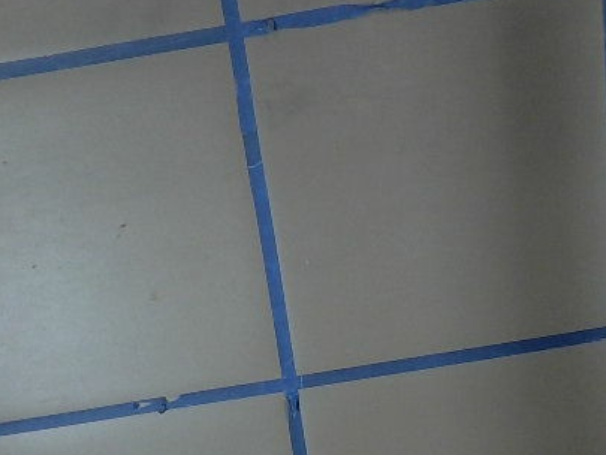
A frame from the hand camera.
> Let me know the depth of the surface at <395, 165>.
Around 46.7 centimeters.
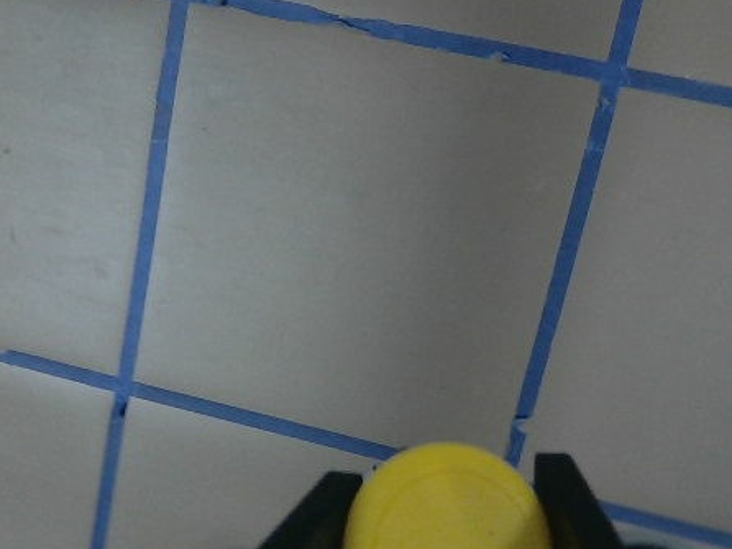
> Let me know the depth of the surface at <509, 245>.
Around 42.1 centimeters.
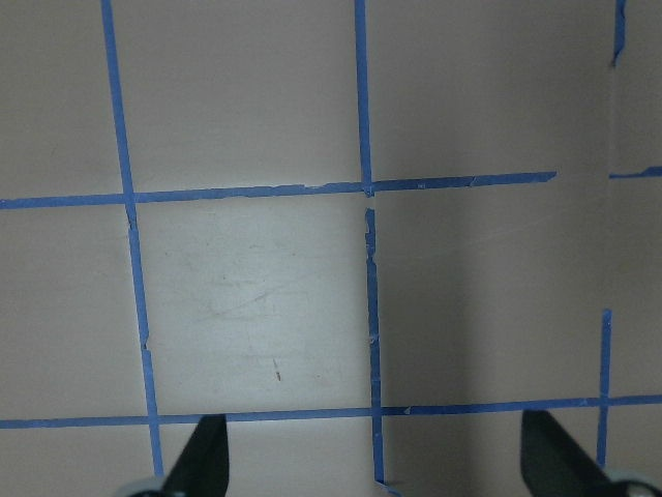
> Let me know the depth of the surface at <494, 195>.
Around 47.8 centimeters.
